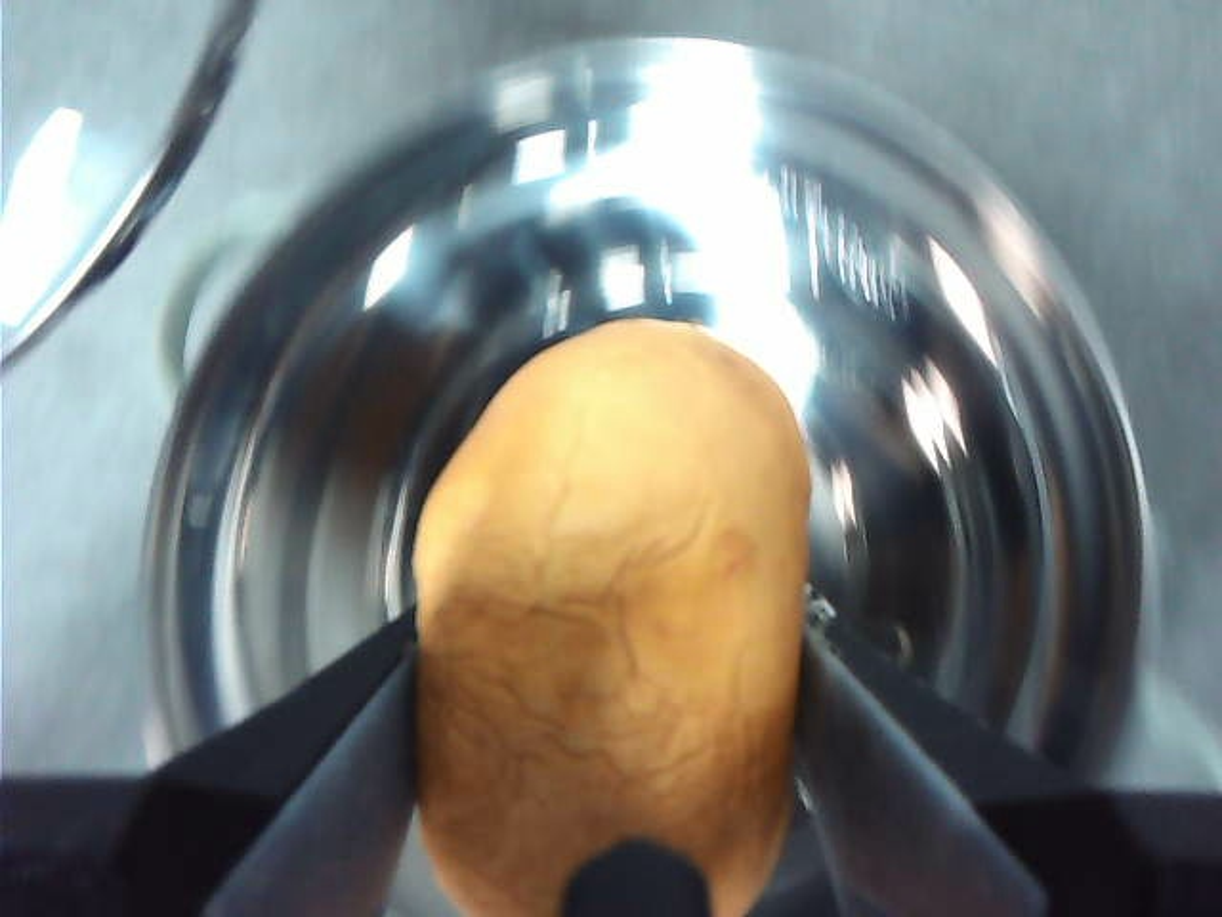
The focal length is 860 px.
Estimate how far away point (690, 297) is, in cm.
26.1
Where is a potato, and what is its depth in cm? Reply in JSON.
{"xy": [608, 614], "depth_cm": 9.3}
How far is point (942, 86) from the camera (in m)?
0.345
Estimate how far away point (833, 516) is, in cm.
26.2
